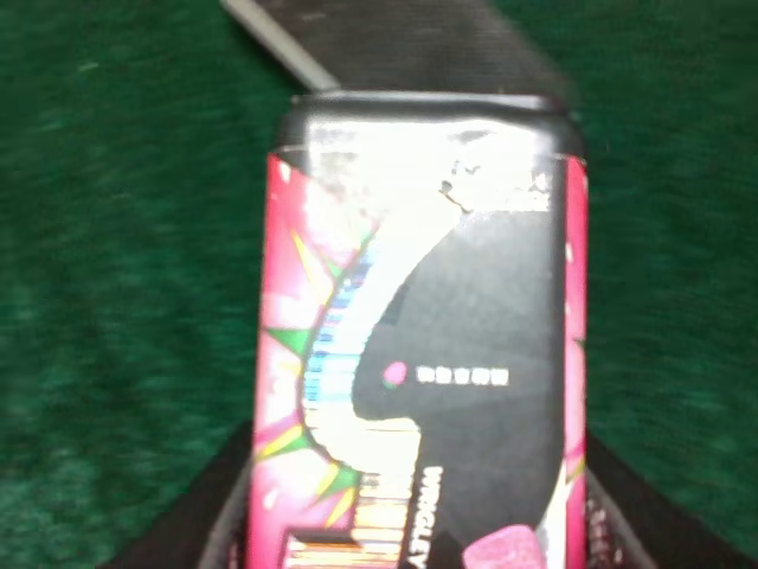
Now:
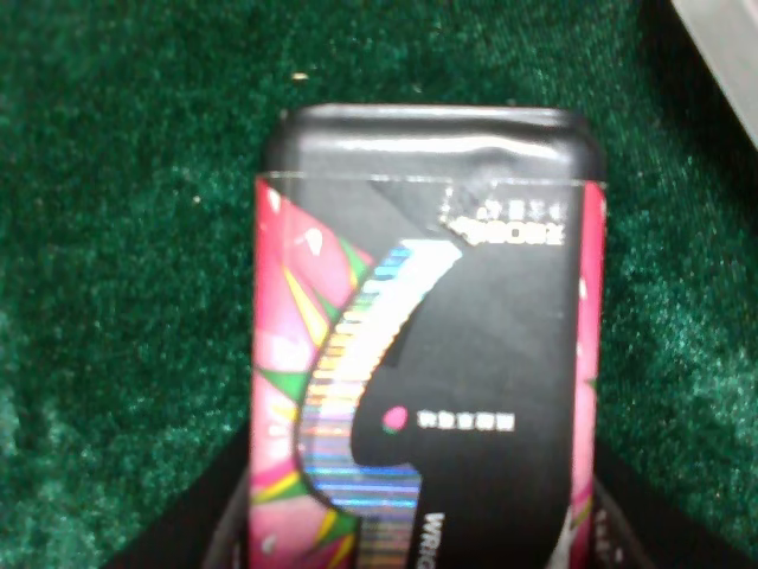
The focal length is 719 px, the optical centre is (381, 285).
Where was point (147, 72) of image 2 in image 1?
[15, 78]
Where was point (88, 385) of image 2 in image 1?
[8, 224]
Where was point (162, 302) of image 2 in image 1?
[36, 180]
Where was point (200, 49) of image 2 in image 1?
[36, 64]
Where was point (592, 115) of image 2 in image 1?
[216, 65]
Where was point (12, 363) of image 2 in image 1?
out of view
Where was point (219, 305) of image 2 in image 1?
[62, 177]
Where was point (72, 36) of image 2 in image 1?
out of view
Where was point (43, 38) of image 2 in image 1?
out of view
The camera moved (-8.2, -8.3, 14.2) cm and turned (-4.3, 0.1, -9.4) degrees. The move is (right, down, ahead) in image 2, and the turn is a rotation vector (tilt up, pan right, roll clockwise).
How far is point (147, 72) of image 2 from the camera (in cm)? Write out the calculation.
Same point in image 1: (15, 78)
Lens distortion: small
Without the rotation = (15, 78) rotated by (4.3, -0.1, 9.4) degrees = (47, -41)
Shift in y = -41 - 72 = -113 px
Pixels from centre = -41 - 285 = -326 px
Depth = (focal length · move down - pixels from centre · move ahead) / shift = (719 · (-8.3) - (-326) · 14.2) / (-113) = (-5967.7 - (-4629.2)) / (-113) = -1338.5 / (-113) = 11.8 cm
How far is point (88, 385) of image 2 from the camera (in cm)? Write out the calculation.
Same point in image 1: (8, 224)
Lens distortion: small
Without the rotation = (8, 224) rotated by (4.3, -0.1, 9.4) degrees = (21, 108)
Shift in y = 108 - 385 = -277 px
Pixels from centre = 108 - 285 = -177 px
Depth = (focal length · move down - pixels from centre · move ahead) / shift = (719 · (-8.3) - (-177) · 14.2) / (-277) = (-5967.7 - (-2513.4)) / (-277) = -3454.3 / (-277) = 12.5 cm
